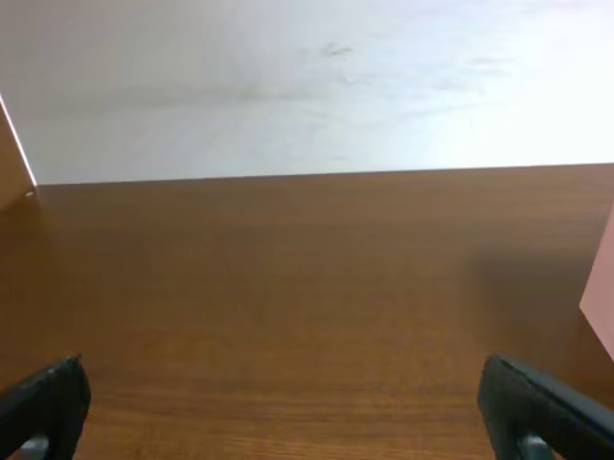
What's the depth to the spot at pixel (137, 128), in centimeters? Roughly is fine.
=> 62 cm or so.
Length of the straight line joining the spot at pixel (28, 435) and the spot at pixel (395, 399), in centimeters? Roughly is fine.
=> It's about 25 cm.
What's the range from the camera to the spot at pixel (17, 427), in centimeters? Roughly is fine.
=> It's about 7 cm away.
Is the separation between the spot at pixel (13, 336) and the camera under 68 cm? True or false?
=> True
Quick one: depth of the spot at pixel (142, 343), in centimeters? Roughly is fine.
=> Somewhere near 34 cm.
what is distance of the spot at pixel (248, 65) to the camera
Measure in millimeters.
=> The depth is 560 mm.
